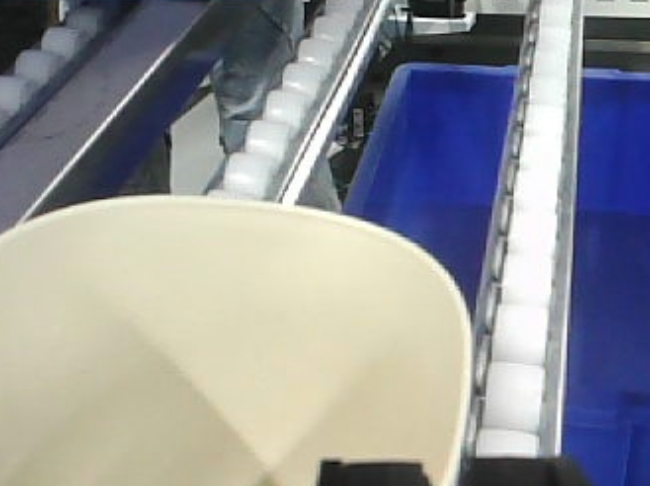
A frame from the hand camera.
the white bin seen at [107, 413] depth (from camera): 29.8 centimeters
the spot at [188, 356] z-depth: 29.9 centimeters
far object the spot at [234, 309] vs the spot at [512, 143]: the spot at [512, 143]
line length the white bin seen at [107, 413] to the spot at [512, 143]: 27.5 centimeters
